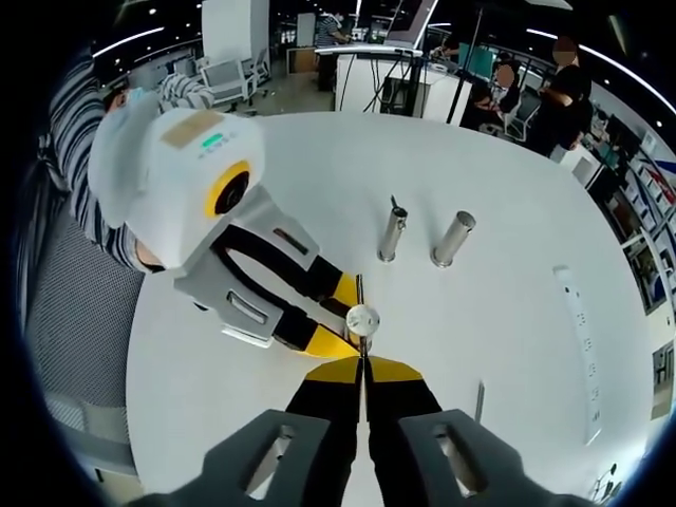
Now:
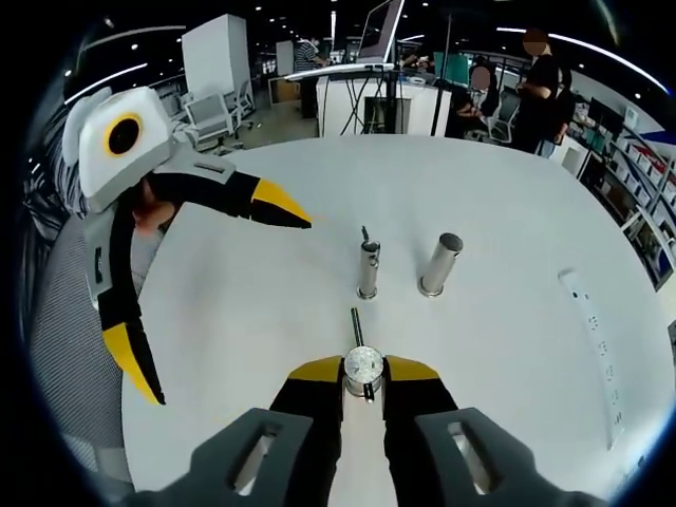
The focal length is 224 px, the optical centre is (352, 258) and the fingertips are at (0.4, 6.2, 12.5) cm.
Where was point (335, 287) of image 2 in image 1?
[357, 248]
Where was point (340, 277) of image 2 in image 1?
[362, 238]
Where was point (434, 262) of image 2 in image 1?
[448, 236]
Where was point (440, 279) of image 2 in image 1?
[451, 252]
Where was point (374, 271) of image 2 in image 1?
[398, 236]
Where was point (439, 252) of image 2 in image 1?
[454, 227]
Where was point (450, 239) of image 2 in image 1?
[465, 216]
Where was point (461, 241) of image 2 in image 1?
[473, 220]
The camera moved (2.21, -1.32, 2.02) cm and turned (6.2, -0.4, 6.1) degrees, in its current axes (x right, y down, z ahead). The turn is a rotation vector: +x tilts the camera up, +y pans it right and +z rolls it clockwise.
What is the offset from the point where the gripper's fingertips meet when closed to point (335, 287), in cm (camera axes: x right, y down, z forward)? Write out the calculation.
Same point in image 1: (357, 248)
Lens distortion: small
Without the rotation = (357, 248) rotated by (-6.2, 0.4, -6.1) degrees = (359, 272)
Parallax in x = 359 − 335 = 24 px
Pixels from centre = 359 − 352 = 7 px
Depth = (focal length × move right − pixels from centre × move ahead) ÷ parallax = (224 × 2.21 − 7 × 2.02) ÷ 24 = (495.04 − 14.14) ÷ 24 = 480.9 ÷ 24 = 20.0 cm
Right of the camera = (x − centre x) × depth ÷ focal length = (335 − 352) × 20.0 ÷ 224 = -1.5 cm
Down from the camera = (y − centre y) × depth ÷ focal length = (287 − 258) × 20.0 ÷ 224 = 2.6 cm
Offset = (right, down, depth) − fingertips = (-1.5, 2.6, 20.0) − (0.4, 6.2, 12.5) = (-1.9, -3.6, 7.5) cm
Would closing now pinch that exact spot? no
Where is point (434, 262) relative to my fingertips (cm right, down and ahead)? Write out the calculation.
Same point in image 1: (448, 236)
Lens distortion: too large to triangulate
Depth by eye ≈ 17.4 cm
Right of the camera ≈ 6.7 cm
Down from the camera ≈ 0.3 cm
Offset = (right, down, depth) − fingertips = (6.7, 0.3, 17.4) − (0.4, 6.2, 12.5) = (6.3, -5.9, 4.9) cm
Would closing now pinch that exact spot? no
